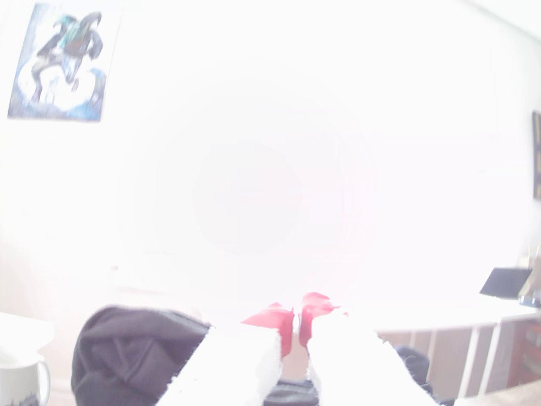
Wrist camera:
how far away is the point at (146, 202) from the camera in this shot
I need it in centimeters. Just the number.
178.5

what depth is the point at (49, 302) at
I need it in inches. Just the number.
66.0

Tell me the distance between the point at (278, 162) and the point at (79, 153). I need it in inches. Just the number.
32.4

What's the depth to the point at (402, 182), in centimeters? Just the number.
204.5

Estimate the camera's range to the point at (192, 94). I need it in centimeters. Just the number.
183.9

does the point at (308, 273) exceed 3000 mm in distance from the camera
no

